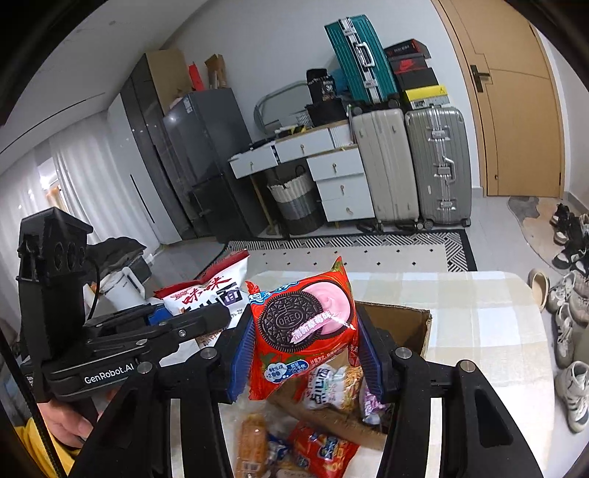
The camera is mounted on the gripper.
Find the distance between the red Oreo pack at (x=304, y=331) and the camera. In metres, please. Digits only.
0.10
Which of the spot at pixel (x=215, y=123) and the spot at pixel (x=270, y=316) is at the greater distance from the camera?
spot at pixel (x=215, y=123)
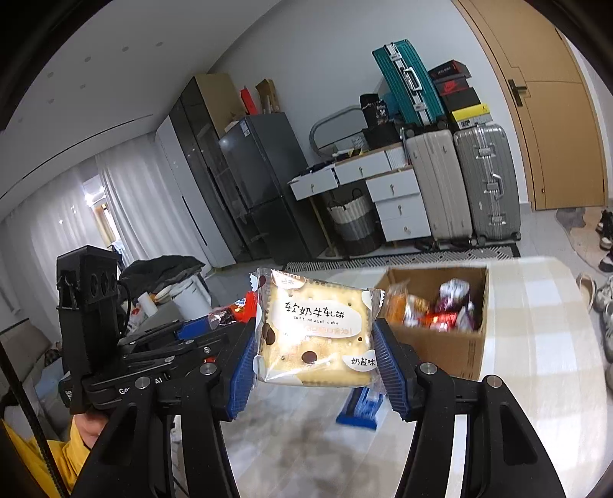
Find the distance between the cracker packet at (x=318, y=333) and the camera. In metres, please. Digits only.
0.11
Which of the spot at pixel (x=332, y=75) and the spot at pixel (x=482, y=165) is at the greater distance from the camera?
spot at pixel (x=332, y=75)
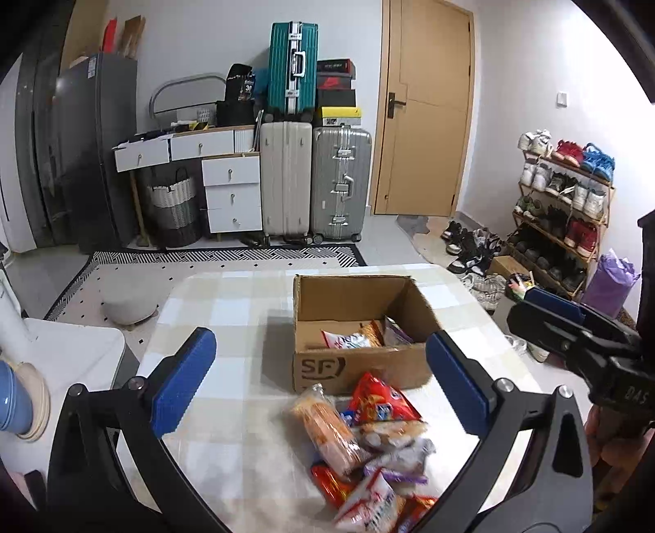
Find the distance between the spot at pixel (x=434, y=155) and the camera. In metres, please. Digits only.
2.52
Which of the open cardboard box at (x=356, y=369) and the checked tablecloth at (x=229, y=311) is at the greater distance from the camera?
checked tablecloth
